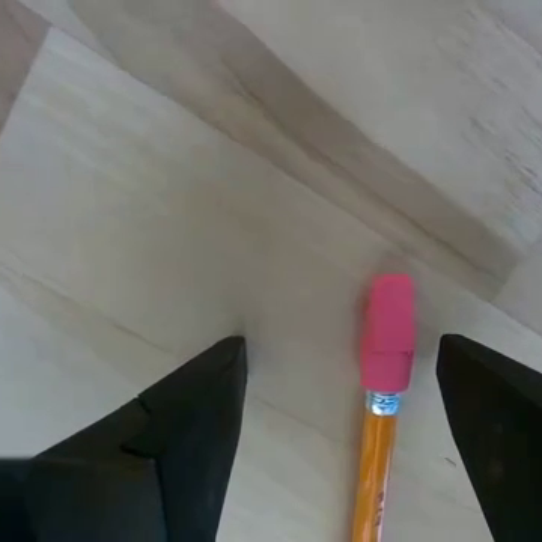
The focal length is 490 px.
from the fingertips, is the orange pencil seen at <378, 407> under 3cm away Yes
